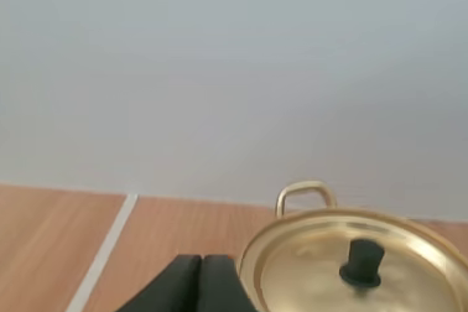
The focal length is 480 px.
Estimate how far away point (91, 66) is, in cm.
47.6
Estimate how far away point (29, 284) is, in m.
0.406
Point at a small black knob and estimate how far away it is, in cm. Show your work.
Pixel: (359, 271)
Edges: (359, 286), (364, 239)
Size in the image = √((364 - 359)² + (286 - 239)²) = 47 px
True size ≈ 3.1 cm
Distance from the camera = focal length × true size / size in the image = 480 × 3.1 / 47 = 31.7 cm
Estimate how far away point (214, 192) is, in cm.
53.6
